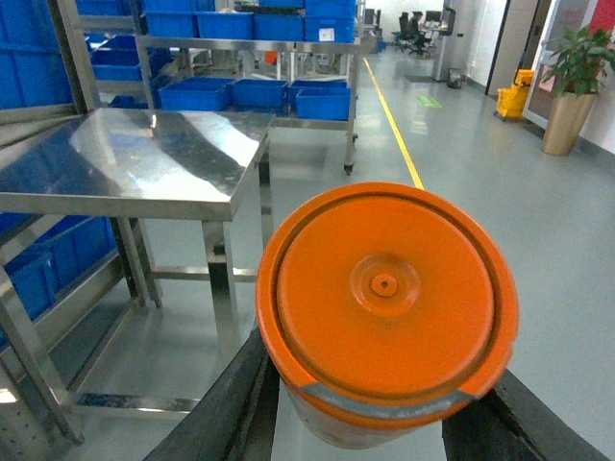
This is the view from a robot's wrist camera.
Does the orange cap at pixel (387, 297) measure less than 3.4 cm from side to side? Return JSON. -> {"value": false}
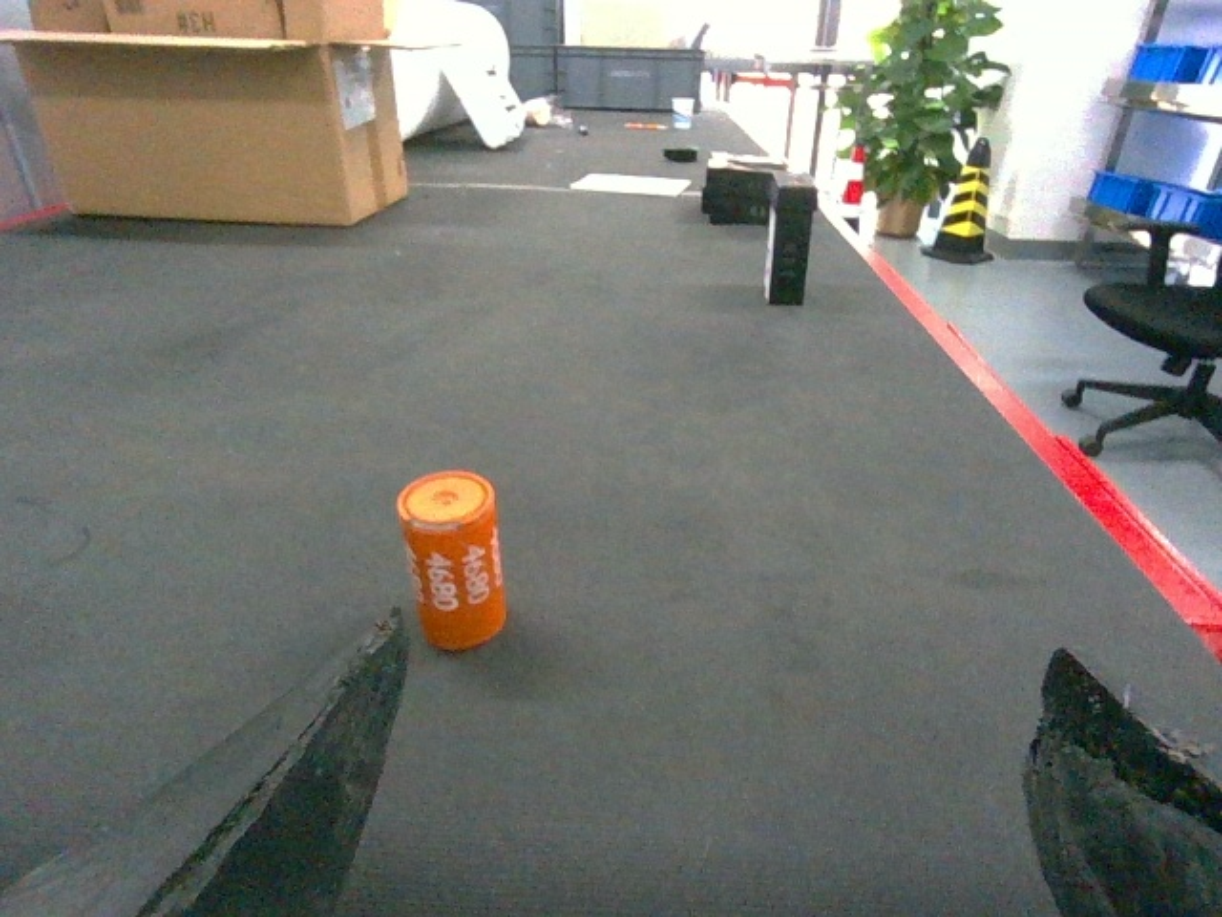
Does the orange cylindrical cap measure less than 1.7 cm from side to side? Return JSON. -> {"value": false}
